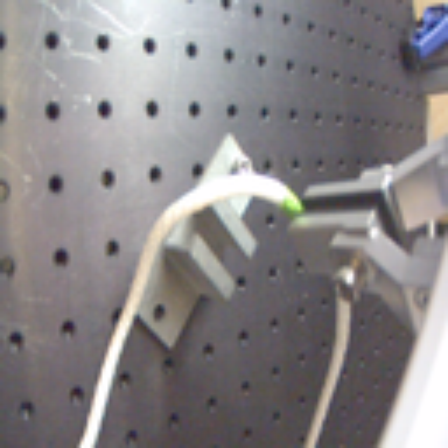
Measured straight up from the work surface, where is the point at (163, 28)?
~0.0 centimetres
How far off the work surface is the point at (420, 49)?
~1.7 centimetres
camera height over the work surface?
~16.7 centimetres
